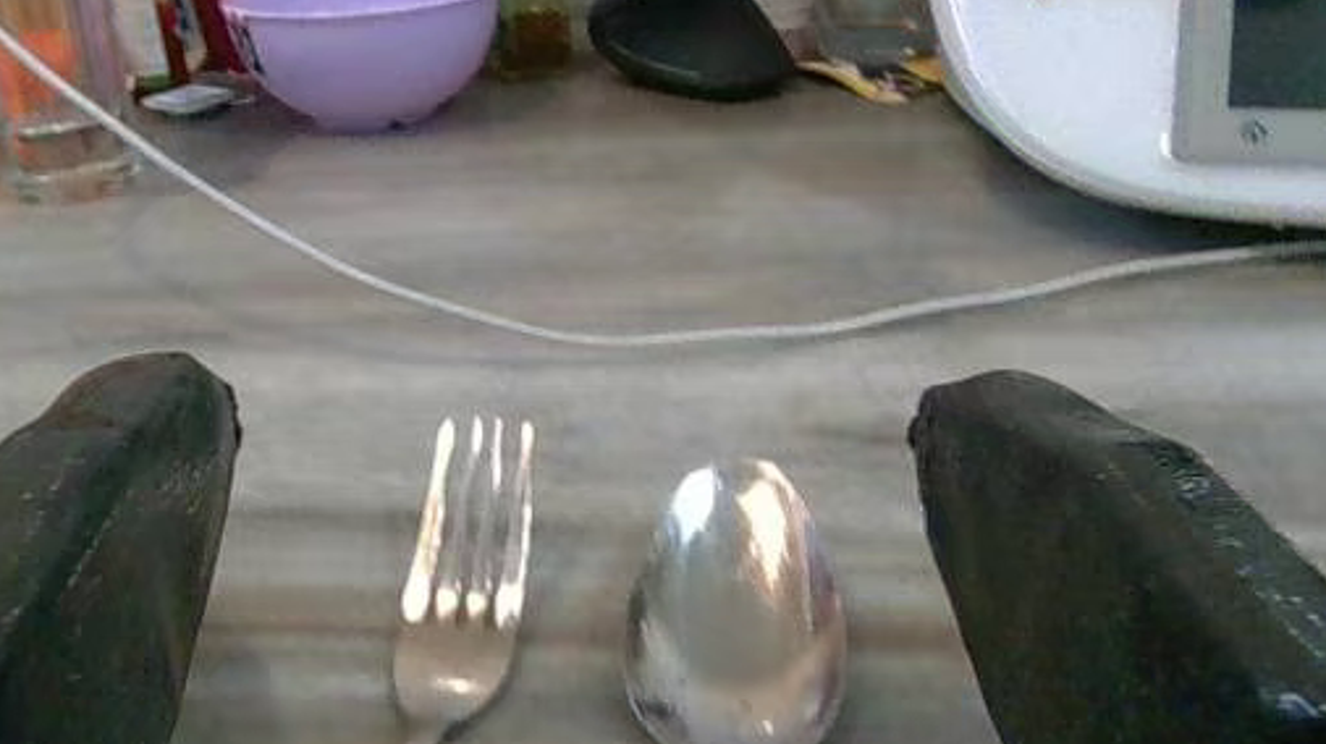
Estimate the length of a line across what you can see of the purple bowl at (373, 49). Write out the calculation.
Real size ≈ 11.8 cm
Edges: (239, 49), (486, 49)
Size in the image = 486 − 239 = 247 px
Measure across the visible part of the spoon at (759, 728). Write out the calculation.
Real size ≈ 3.1 cm
Edges: (645, 728), (829, 728)
Size in the image = 829 − 645 = 184 px
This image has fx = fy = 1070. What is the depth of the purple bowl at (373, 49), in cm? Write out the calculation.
Depth = focal length × real size / size in the image = 1070 × 11.8 / 247 = 51.1 cm
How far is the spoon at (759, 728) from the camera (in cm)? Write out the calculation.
Depth = focal length × real size / size in the image = 1070 × 3.1 / 184 = 18.0 cm
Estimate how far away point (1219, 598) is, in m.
0.063
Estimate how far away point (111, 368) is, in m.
0.092
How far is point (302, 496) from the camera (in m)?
0.255
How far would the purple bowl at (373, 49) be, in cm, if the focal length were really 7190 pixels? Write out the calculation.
Depth = focal length × real size / size in the image = 7190 × 11.8 / 247 = 343.5 cm
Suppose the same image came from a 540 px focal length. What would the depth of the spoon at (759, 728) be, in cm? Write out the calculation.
Depth = focal length × real size / size in the image = 540 × 3.1 / 184 = 9.1 cm
